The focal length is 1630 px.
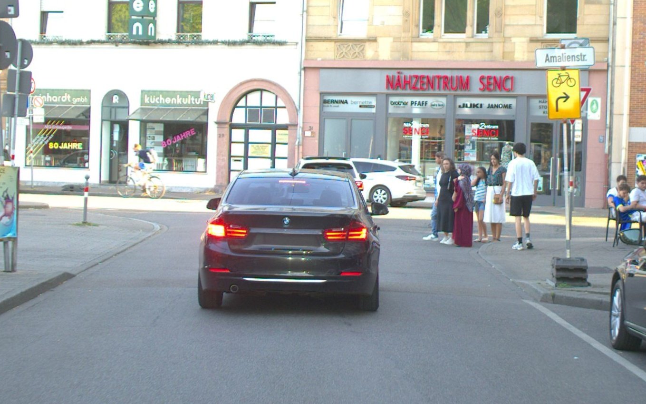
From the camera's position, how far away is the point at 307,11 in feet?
183

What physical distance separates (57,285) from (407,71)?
120 feet

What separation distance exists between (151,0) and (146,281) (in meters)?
37.9

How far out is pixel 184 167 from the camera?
59.1 m

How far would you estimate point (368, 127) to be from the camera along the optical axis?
54.9 metres

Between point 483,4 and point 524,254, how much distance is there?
3290cm

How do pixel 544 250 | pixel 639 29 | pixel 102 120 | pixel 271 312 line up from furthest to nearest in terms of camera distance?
pixel 102 120 > pixel 639 29 > pixel 544 250 > pixel 271 312

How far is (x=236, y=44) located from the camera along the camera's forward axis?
56.7 meters

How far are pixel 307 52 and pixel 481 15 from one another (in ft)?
24.2

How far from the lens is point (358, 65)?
5472cm

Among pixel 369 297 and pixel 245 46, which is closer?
pixel 369 297

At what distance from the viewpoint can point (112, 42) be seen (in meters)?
58.7

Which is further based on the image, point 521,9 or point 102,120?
point 102,120

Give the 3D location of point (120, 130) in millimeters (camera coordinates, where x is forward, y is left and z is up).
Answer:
(59046, 7314, 2562)

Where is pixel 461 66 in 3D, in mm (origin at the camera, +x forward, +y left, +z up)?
(53381, -4558, 4405)

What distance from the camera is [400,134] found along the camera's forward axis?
5444 cm

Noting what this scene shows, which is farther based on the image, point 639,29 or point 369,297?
point 639,29

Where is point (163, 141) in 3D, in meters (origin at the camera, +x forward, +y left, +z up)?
(58.16, 5.68, 2.14)

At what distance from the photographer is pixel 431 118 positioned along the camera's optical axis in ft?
178

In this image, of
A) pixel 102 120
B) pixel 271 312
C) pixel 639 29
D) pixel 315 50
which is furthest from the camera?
pixel 102 120

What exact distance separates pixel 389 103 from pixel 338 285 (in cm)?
3973

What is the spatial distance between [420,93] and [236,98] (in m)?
6.88

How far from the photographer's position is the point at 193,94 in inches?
2265
